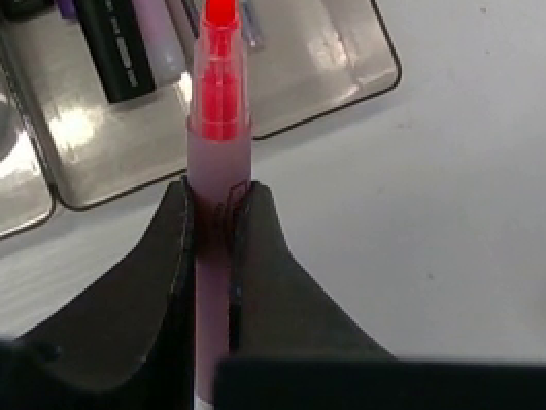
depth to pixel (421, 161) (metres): 0.416
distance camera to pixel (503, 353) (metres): 0.424
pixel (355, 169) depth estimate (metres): 0.410
